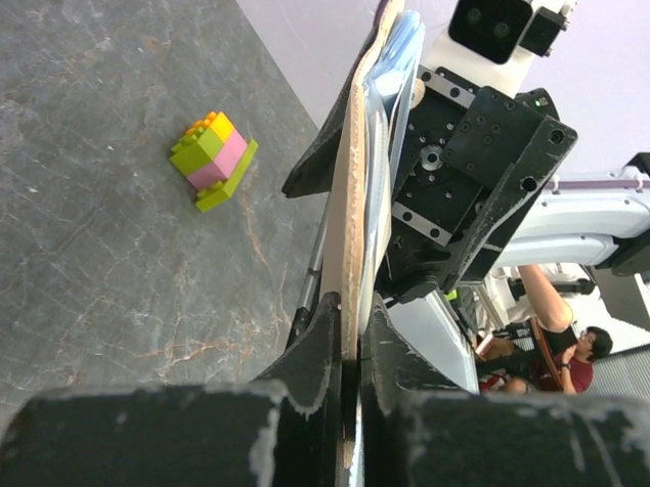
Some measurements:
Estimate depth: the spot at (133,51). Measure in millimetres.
Approximately 382 mm.
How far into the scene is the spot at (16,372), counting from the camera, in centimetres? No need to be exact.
Approximately 22 cm.
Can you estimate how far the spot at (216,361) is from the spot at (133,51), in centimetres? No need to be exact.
Approximately 26 cm.
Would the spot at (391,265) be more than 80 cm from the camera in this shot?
No.
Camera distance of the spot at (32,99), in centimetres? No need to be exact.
Approximately 28 cm.
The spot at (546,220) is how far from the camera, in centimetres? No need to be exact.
Approximately 41 cm.
